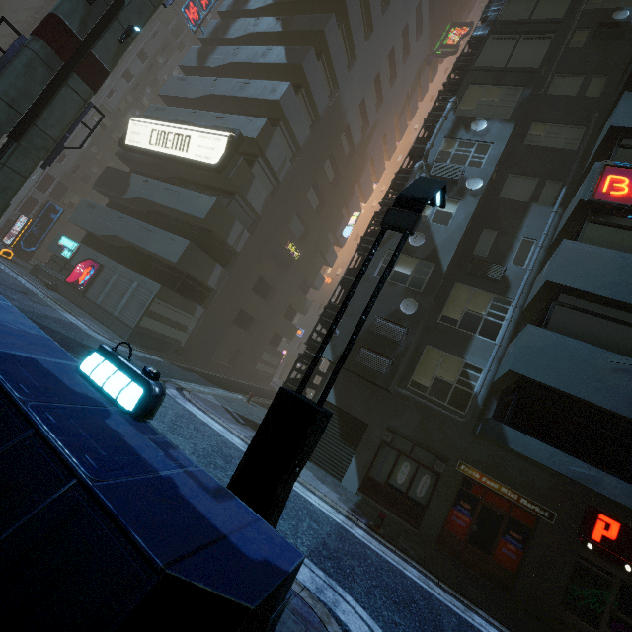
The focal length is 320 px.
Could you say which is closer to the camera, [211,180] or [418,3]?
[211,180]

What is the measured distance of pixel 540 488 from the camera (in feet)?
33.8

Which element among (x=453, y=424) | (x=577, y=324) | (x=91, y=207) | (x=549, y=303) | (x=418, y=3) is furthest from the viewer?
(x=418, y=3)

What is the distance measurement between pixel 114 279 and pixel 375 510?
18594 millimetres

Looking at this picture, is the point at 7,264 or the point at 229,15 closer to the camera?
the point at 7,264

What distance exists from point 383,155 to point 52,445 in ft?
132

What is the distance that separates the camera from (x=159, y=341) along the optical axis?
1877 centimetres

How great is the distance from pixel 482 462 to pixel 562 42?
66.4 ft

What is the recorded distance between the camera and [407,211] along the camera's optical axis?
4.31 meters

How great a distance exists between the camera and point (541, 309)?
1102 cm

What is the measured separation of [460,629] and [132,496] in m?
8.43

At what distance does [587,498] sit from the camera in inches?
389

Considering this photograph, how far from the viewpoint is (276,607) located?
2434 millimetres

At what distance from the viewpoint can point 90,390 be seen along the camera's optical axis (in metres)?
3.60

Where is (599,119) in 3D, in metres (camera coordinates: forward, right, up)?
(13.75, 12.35, 8.53)

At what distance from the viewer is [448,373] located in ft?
40.7

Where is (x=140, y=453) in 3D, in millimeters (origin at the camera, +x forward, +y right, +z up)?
(2859, -1586, -1247)

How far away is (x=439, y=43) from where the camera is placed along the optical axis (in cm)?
3400

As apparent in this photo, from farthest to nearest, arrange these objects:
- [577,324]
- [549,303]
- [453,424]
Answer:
[453,424] → [549,303] → [577,324]

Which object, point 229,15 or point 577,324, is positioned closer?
point 577,324

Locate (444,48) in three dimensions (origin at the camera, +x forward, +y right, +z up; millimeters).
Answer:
(33844, 13802, 28609)

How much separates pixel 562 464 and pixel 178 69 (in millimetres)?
54328

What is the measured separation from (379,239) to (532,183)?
45.3ft
